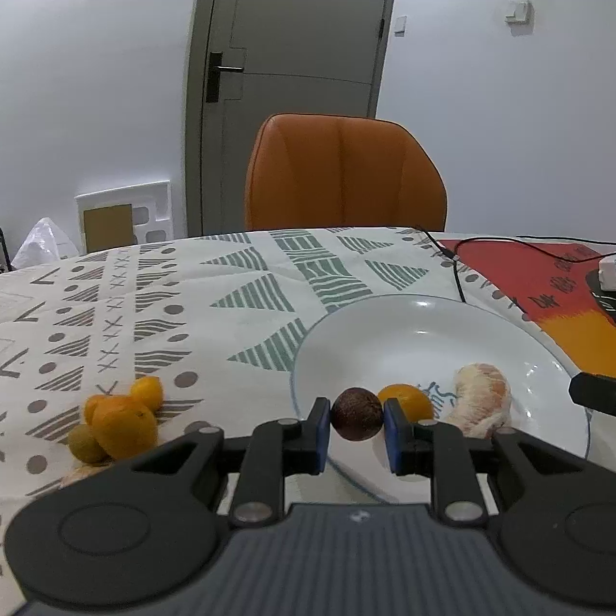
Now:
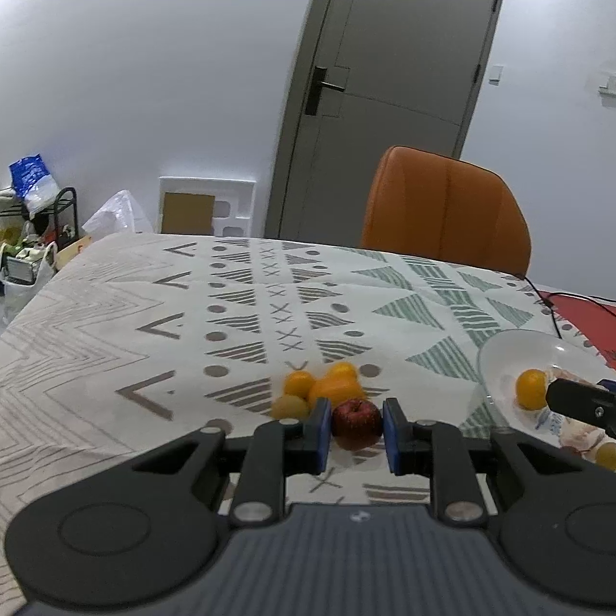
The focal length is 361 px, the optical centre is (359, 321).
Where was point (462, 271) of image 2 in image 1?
[344, 234]
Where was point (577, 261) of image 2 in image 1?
[507, 202]
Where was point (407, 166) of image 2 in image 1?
[288, 133]
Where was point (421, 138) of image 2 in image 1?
[331, 103]
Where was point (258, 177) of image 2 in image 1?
[171, 175]
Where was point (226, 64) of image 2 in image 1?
[121, 70]
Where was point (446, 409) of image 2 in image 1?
[268, 415]
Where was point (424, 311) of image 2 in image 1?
[274, 293]
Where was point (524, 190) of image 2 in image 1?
[443, 138]
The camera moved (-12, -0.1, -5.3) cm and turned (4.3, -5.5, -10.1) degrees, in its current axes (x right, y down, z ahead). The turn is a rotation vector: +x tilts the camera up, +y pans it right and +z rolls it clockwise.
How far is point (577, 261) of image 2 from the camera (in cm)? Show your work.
In image 1: (507, 202)
Lens distortion: too large to triangulate
Depth by eye ≈ 102.2 cm
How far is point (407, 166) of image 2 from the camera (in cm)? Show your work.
In image 1: (288, 133)
Lens distortion: too large to triangulate
Depth by eye ≈ 73.0 cm
